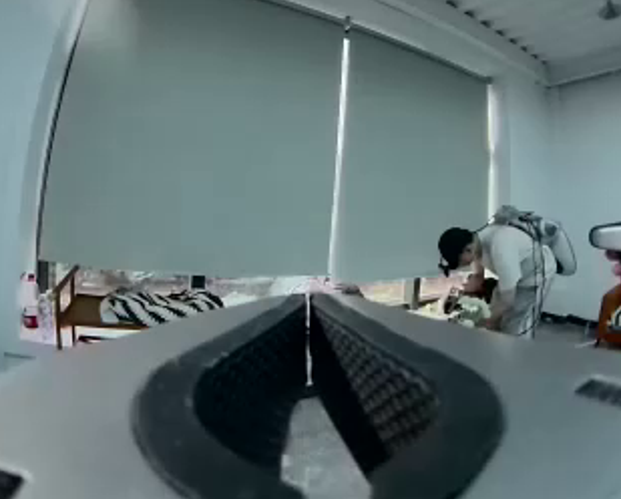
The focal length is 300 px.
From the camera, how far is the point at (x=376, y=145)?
2.06 meters.
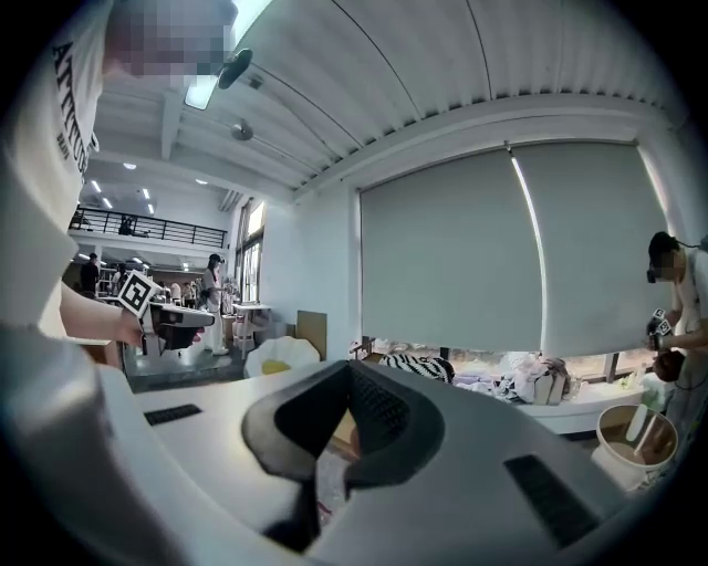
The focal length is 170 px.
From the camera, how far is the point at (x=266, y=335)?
2.44 meters.
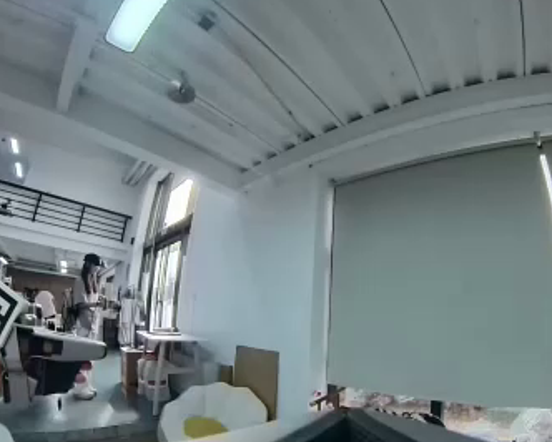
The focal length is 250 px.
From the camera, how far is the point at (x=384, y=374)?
1.43 meters.
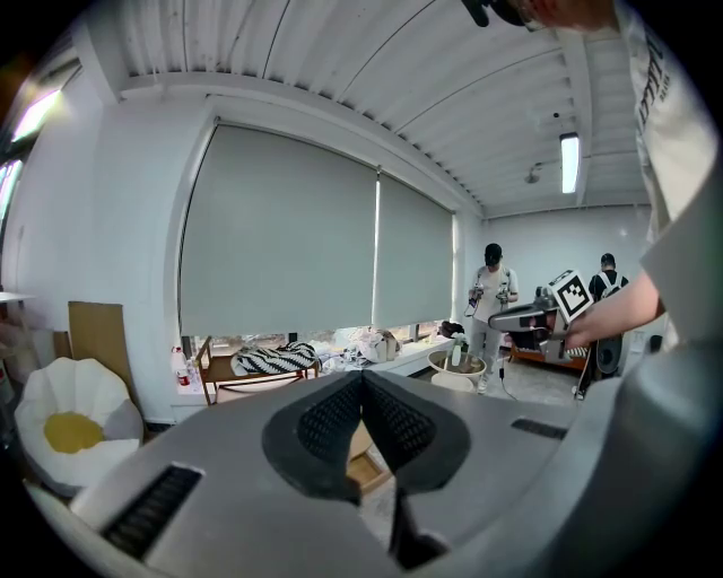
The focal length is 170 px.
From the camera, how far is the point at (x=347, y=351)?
1.74 meters.
